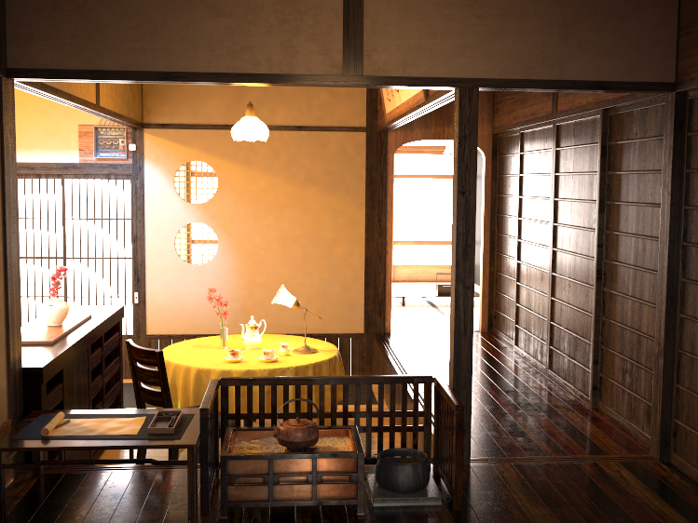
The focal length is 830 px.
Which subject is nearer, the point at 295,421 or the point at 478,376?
the point at 295,421

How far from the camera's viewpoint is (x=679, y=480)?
13.8 ft

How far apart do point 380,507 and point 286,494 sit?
46cm

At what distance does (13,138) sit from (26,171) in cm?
397

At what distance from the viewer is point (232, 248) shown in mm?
8107

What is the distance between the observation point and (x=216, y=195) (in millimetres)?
8045

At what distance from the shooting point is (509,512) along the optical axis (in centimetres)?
380

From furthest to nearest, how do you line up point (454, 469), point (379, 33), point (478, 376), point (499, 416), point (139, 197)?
1. point (139, 197)
2. point (478, 376)
3. point (499, 416)
4. point (379, 33)
5. point (454, 469)

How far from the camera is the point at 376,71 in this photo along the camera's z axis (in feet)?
13.8

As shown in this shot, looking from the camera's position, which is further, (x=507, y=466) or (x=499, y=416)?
(x=499, y=416)

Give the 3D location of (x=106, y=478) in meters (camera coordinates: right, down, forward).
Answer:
(-1.23, 1.10, 4.20)

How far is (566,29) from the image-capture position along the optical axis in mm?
4258

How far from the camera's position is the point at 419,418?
17.9 ft

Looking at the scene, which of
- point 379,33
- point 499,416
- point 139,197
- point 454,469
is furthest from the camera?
point 139,197

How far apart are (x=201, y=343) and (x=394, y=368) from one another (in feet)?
5.14

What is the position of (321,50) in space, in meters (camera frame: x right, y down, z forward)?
(-0.14, -1.07, 4.18)

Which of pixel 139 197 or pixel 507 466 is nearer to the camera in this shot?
pixel 507 466

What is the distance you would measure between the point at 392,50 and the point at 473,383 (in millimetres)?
2937

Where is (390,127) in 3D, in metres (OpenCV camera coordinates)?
(0.38, -1.20, 7.36)

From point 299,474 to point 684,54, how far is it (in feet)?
9.40

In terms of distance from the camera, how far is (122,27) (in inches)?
161

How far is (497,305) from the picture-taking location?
8.28 meters

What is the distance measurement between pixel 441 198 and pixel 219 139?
9.33 m
